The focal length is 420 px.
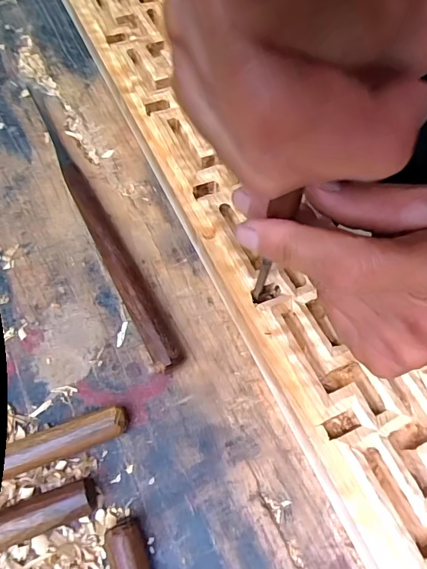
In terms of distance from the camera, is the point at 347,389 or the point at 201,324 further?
the point at 201,324

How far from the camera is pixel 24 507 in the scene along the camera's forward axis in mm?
207

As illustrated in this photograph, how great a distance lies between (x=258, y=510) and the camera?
223 mm

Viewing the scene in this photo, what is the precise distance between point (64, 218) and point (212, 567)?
0.232 m

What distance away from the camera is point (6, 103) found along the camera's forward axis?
1.126 feet

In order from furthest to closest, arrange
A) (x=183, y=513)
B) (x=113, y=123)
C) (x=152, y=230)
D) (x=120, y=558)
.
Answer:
(x=113, y=123) > (x=152, y=230) > (x=183, y=513) > (x=120, y=558)

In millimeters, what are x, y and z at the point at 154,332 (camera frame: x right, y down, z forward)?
(-34, 27, 243)

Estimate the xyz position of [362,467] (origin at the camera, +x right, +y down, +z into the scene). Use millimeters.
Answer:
(72, 89, 206)

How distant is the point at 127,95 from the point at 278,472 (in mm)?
276

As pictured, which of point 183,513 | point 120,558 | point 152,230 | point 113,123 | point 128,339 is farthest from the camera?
point 113,123

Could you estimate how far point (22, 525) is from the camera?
0.667 feet

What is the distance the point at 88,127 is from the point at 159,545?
0.956 ft

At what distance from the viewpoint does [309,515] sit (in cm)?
22.4

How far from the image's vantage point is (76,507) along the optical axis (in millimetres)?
208

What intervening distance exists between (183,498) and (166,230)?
0.550 ft

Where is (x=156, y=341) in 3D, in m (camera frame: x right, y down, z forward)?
(-0.032, 0.032, 0.241)

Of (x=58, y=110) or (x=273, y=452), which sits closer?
(x=273, y=452)

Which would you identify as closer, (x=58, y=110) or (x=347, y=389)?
(x=347, y=389)

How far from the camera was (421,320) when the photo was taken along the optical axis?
0.171 meters

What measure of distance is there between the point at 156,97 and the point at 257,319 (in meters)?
0.183

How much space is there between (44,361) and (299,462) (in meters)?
0.159

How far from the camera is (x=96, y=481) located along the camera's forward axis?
22.7cm

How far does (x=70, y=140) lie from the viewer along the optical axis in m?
0.328
